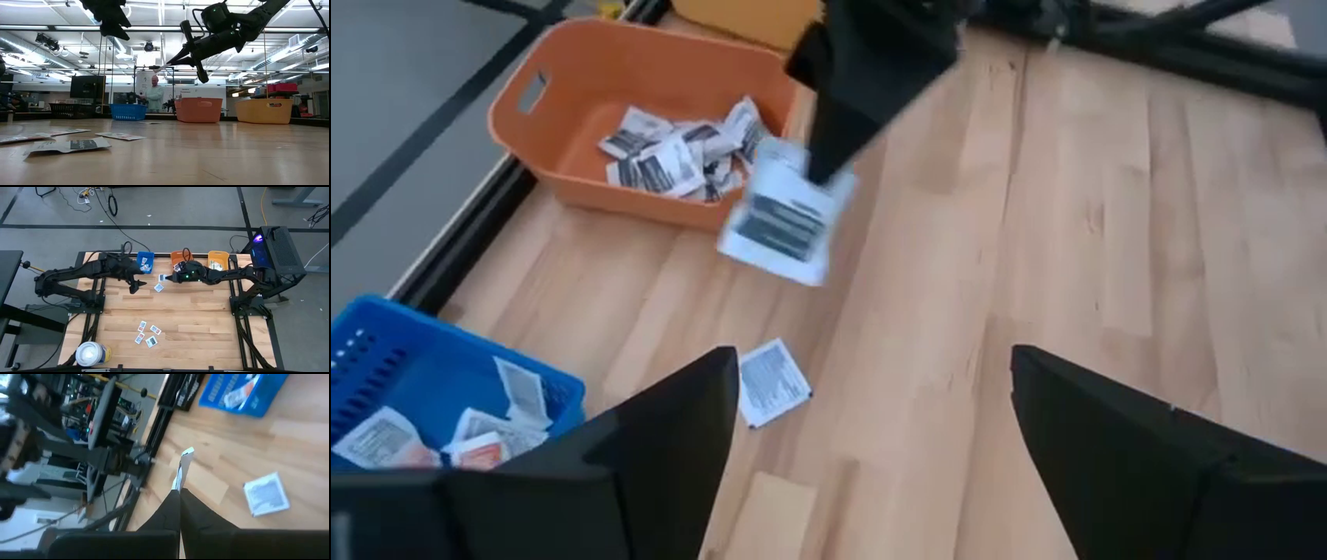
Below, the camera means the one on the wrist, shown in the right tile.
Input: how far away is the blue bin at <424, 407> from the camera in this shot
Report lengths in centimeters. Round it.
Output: 32 cm
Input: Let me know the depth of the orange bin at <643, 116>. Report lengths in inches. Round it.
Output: 18 in
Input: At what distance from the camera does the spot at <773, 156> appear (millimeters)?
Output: 222 mm
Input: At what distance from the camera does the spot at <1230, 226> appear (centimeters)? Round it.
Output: 47 cm
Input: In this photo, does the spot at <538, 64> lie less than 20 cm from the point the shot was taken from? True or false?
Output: False
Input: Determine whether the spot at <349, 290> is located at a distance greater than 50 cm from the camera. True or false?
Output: True
